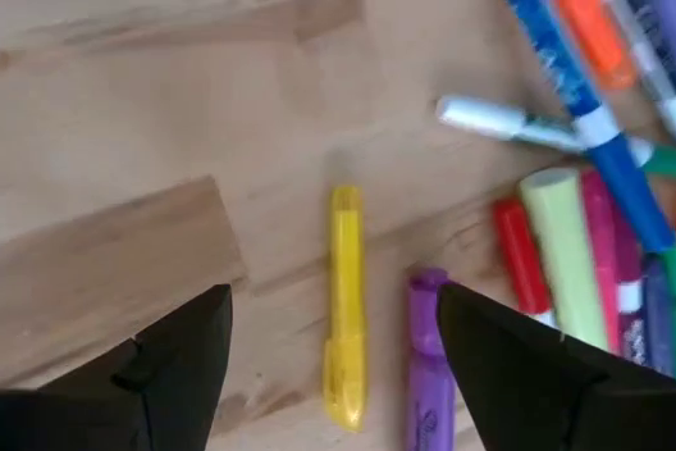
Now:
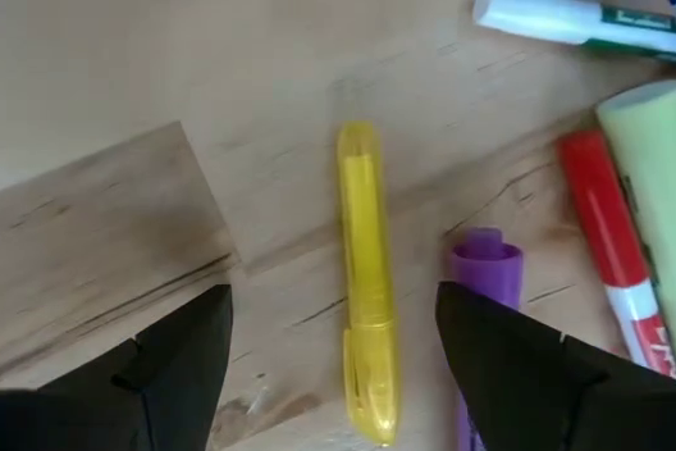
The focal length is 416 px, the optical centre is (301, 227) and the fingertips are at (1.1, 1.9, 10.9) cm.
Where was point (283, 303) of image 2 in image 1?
[280, 319]
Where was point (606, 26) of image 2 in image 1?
[527, 127]
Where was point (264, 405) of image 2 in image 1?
[259, 399]
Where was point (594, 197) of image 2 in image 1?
[517, 247]
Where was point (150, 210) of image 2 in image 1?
[183, 243]
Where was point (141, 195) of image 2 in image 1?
[177, 231]
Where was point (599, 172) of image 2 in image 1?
[519, 230]
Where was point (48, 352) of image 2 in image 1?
[90, 351]
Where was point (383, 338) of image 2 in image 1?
[357, 349]
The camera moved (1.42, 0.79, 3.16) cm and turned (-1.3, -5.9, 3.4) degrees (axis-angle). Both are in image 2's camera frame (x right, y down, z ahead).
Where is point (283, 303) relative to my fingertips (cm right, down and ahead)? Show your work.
Same point in image 1: (280, 319)
Lens distortion: small
Without the rotation = (280, 319) rotated by (1.3, 5.9, -3.4) degrees = (328, 309)
Parallax in x = 328 - 283 = 45 px
Pixels from centre = 328 - 301 = 27 px
Depth = (focal length × move right - pixels from centre × move ahead) / parallax = (416 × 1.42 - 27 × 3.16) / 45 = (590.72 - 85.32) / 45 = 505.4 / 45 = 11.2 cm
Right of the camera = (x - centre x) × depth / focal length = (283 - 301) × 11.2 / 416 = -0.5 cm
Down from the camera = (y - centre y) × depth / focal length = (303 - 227) × 11.2 / 416 = 2.0 cm
From the fingertips = (right, down, depth) - fingertips = (-0.5, 2.0, 11.2) - (1.1, 1.9, 10.9) = (-1.6, 0.1, 0.3) cm
Between the fingers? yes
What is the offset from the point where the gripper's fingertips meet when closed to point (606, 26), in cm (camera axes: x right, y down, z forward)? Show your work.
Same point in image 1: (527, 127)
Lens distortion: small
Without the rotation = (527, 127) rotated by (1.3, 5.9, -3.4) degrees = (580, 95)
Parallax in y = 95 - 26 = 69 px
Pixels from centre = 95 - 227 = -132 px
Depth = (focal length × move down - pixels from centre × move ahead) / parallax = (416 × 0.79 - (-132) × 3.16) / 69 = (328.64 - (-417.12)) / 69 = 745.76 / 69 = 10.8 cm
Right of the camera = (x - centre x) × depth / focal length = (606 - 301) × 10.8 / 416 = 7.9 cm
Down from the camera = (y - centre y) × depth / focal length = (26 - 227) × 10.8 / 416 = -5.2 cm
From the fingertips = (right, down, depth) - fingertips = (7.9, -5.2, 10.8) - (1.1, 1.9, 10.9) = (6.8, -7.1, -0.1) cm
Between the fingers? no
